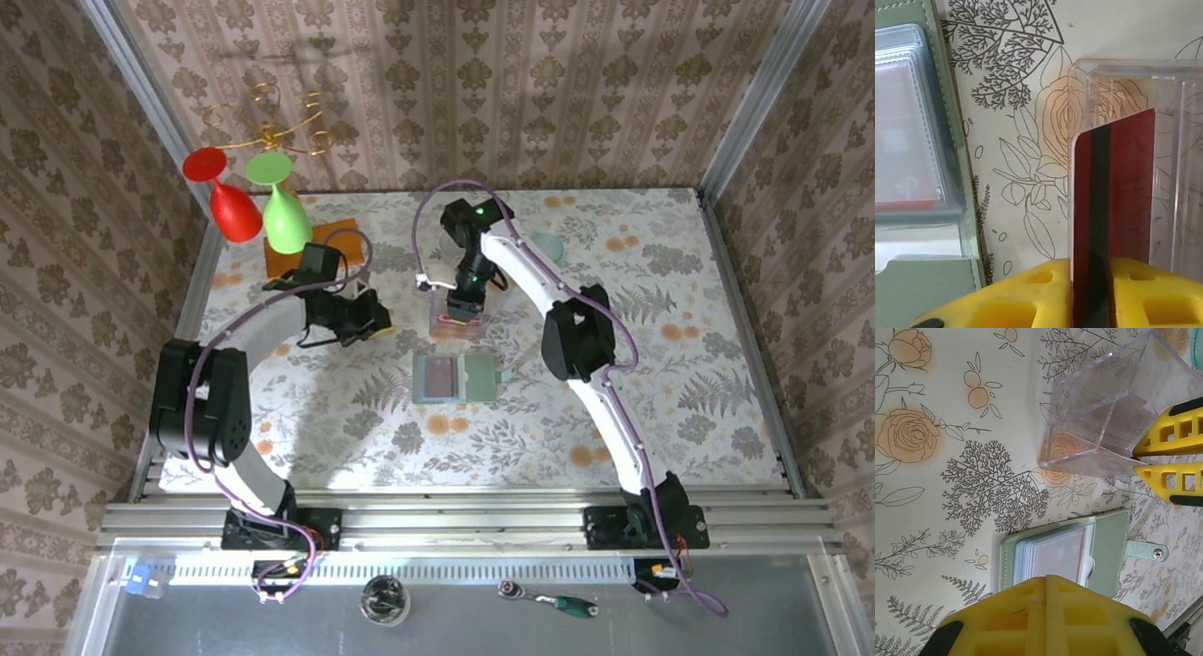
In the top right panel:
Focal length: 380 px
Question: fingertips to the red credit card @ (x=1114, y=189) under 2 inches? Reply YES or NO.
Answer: YES

